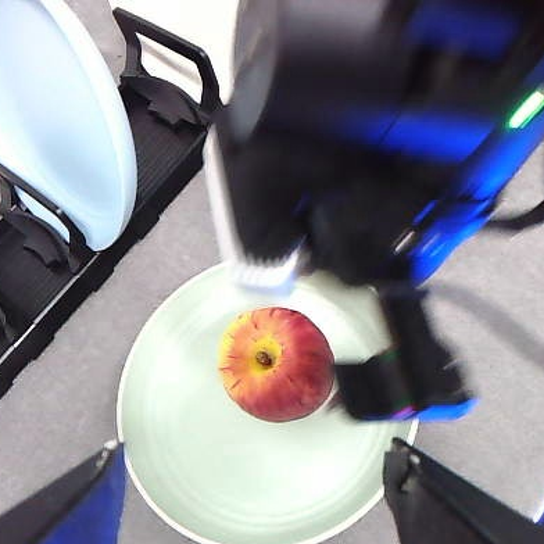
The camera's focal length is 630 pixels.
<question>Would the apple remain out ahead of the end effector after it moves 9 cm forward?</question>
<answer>yes</answer>
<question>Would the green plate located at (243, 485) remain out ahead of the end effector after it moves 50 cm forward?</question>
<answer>no</answer>
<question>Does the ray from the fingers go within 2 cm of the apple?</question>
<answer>no</answer>
